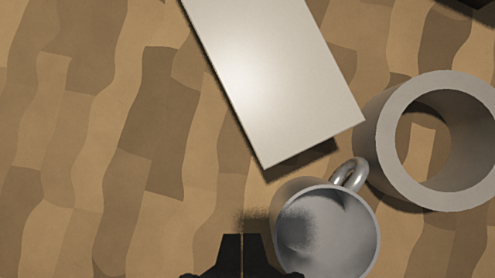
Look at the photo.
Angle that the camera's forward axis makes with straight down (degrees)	2
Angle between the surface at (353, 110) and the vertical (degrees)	90
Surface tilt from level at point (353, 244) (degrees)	90
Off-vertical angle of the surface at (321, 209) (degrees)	90
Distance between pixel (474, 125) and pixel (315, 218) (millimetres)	148
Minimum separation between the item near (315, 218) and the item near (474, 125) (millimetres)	6
